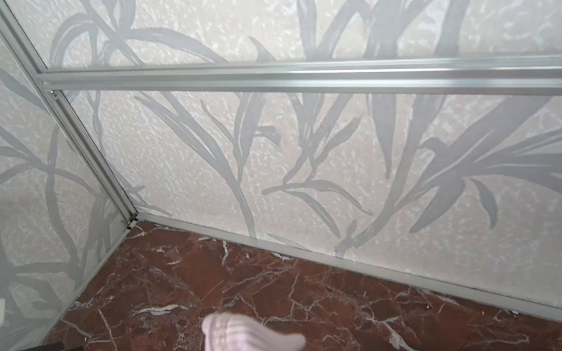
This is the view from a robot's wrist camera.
In this picture, how far from the camera is the point at [117, 96]? No need to be exact. Tell me briefly.
=> Maybe 691 mm.
If I'm looking through this camera, how far away is the point at [475, 47]? No need to be exact. Tell me briefly.
=> The camera is 405 mm from the point at [475, 47].
Measure the point at [117, 96] to the point at [496, 306], straight line. No need to be exact. Tell me briefly.
=> Around 766 mm.
what is distance of the point at [356, 101] to the camera
No need to be exact. Tell me briefly.
=> I'd estimate 506 mm.
dist the point at [200, 276] to the point at [356, 101]? No need to be exact. Tell me briefly.
=> It comes to 479 mm.
